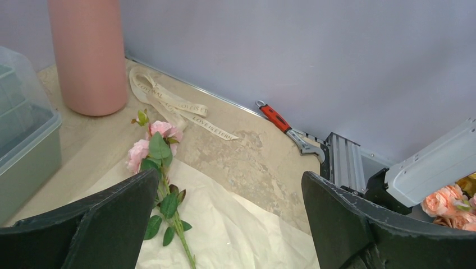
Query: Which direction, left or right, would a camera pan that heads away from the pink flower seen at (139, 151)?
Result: right
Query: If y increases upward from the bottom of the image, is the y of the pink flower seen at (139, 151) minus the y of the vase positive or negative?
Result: negative
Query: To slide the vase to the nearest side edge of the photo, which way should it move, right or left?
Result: left
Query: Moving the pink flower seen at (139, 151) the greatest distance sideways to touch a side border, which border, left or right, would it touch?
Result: right
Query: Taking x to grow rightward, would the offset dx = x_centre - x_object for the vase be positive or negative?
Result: positive
